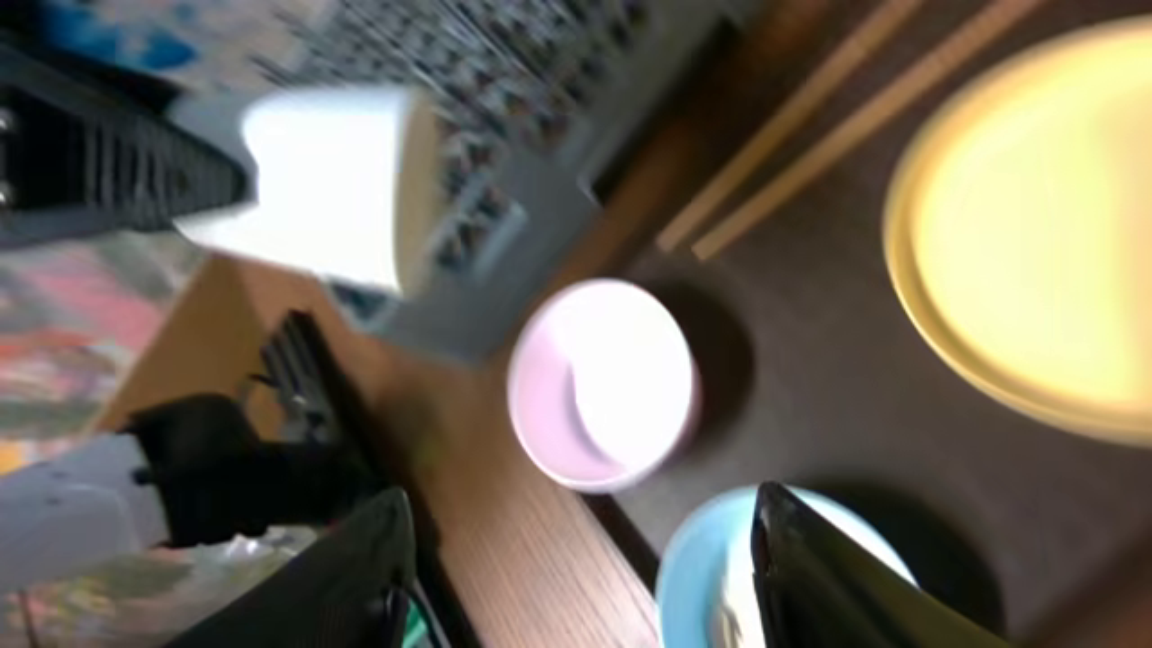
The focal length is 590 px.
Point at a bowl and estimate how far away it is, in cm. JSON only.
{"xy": [602, 371], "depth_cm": 38.2}
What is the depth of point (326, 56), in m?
0.659
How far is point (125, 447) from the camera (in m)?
0.359
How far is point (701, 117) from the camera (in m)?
0.398
